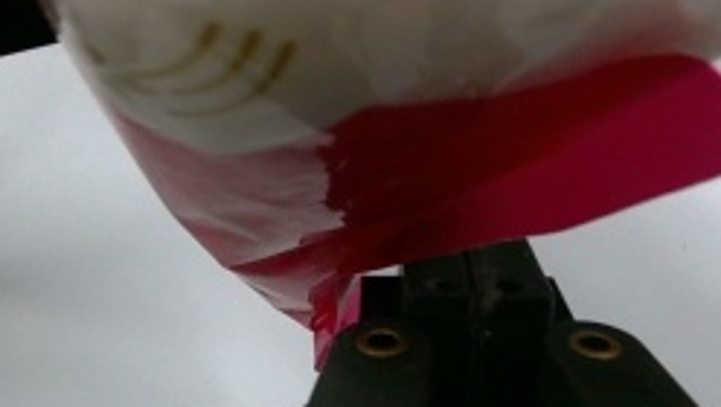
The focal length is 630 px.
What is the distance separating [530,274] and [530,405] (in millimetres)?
16

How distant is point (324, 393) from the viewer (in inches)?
2.59

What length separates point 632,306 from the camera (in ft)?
0.72

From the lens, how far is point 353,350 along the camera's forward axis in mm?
73

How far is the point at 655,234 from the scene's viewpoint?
0.804 feet

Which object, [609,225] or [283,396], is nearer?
[283,396]

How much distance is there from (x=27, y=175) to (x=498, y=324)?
10.70 inches

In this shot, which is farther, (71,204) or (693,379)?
(71,204)

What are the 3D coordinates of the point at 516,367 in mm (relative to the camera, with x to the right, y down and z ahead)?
(19, 20, 77)

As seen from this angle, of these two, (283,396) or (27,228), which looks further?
(27,228)

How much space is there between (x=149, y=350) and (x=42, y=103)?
18.0 cm

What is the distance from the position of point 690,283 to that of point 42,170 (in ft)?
0.91

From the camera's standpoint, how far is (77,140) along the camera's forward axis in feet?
1.01

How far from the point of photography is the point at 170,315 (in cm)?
22.7

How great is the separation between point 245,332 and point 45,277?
0.282 ft

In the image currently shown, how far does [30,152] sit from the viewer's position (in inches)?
11.91

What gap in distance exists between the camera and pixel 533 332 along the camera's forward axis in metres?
0.08

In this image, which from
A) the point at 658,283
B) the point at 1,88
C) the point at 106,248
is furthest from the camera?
the point at 1,88

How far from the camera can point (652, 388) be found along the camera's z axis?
0.209 ft

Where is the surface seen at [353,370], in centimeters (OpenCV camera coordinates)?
(-0.1, 1.8, 6.9)

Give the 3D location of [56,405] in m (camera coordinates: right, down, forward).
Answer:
(-0.096, 0.064, 0.204)

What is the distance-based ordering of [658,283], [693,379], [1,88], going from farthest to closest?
1. [1,88]
2. [658,283]
3. [693,379]

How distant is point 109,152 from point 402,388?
0.27 meters
